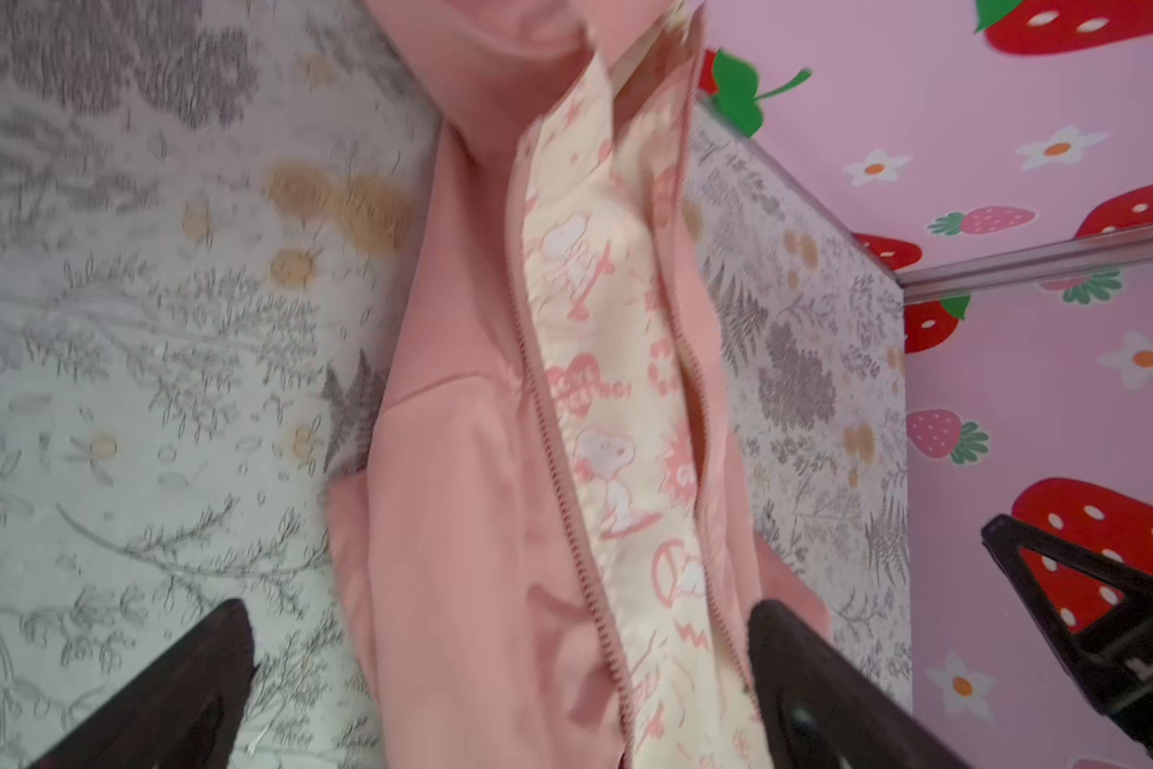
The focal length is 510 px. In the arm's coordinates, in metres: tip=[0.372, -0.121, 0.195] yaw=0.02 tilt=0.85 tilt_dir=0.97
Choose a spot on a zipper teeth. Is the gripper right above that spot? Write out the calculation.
Zipper teeth: at (545, 423)
Going straight down, the gripper lands at: (283, 519)
Gap right in the picture ≈ 0.119 m
Gap up in the picture ≈ 0.042 m
Picture right, in the arm's axes = (cos(yaw), sin(yaw)) = (cos(0.02), sin(0.02)) = (1.000, 0.020)
Picture up, in the arm's axes = (-sin(yaw), cos(yaw)) = (-0.020, 1.000)
Move = gap right × picture right + gap up × picture up = 0.119 × (1.000, 0.020) + 0.042 × (-0.020, 1.000) = (0.118, 0.044) m
New position = tip + move = (0.372, -0.121) + (0.118, 0.044) = (0.490, -0.077) m
Distance to move = √(0.118² + 0.044²) = 0.126 m
Lined up (within 0.02 m)? 0.126 ≥ 0.02, so no
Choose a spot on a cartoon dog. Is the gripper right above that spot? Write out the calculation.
Cartoon dog: at (601, 449)
Going straight down, the gripper lands at: (283, 519)
Gap right in the picture ≈ 0.141 m
Gap up in the picture ≈ 0.029 m
Picture right, in the arm's axes = (cos(yaw), sin(yaw)) = (cos(0.02), sin(0.02)) = (1.000, 0.020)
Picture up, in the arm's axes = (-sin(yaw), cos(yaw)) = (-0.020, 1.000)
Move = gap right × picture right + gap up × picture up = 0.141 × (1.000, 0.020) + 0.029 × (-0.020, 1.000) = (0.140, 0.032) m
New position = tip + move = (0.372, -0.121) + (0.140, 0.032) = (0.512, -0.089) m
Distance to move = √(0.140² + 0.032²) = 0.144 m
Lined up (within 0.02 m)? 0.144 ≥ 0.02, so no
